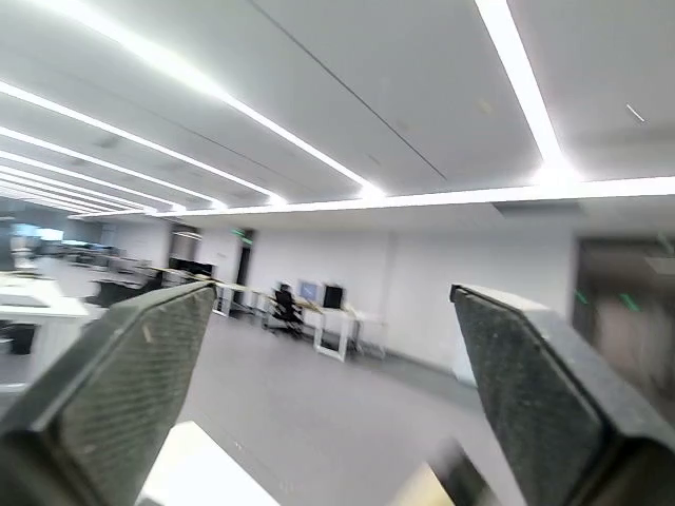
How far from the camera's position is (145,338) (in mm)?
80

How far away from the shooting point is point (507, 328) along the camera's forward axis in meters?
0.074

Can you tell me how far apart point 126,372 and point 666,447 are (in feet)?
0.350

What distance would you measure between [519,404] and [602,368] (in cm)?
1.9

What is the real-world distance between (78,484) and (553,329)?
0.107 metres

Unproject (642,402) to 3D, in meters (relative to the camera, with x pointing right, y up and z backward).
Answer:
(0.060, -0.025, -0.061)

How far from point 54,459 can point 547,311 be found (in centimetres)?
11.2

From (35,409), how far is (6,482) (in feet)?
0.101

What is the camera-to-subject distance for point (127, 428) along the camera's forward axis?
0.079 m

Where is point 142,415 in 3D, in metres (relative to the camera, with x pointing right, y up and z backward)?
(-0.050, -0.037, -0.083)

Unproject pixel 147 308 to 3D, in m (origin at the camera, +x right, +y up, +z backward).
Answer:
(-0.047, -0.009, -0.080)

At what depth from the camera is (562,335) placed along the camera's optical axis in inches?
2.71

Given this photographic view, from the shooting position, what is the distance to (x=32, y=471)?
2.61 inches

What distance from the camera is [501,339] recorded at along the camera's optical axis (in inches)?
2.99

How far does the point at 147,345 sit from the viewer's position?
8.1 centimetres

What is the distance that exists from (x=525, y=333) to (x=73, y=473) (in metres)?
0.099

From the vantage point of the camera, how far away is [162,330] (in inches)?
3.31

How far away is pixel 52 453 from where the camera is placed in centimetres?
6.2
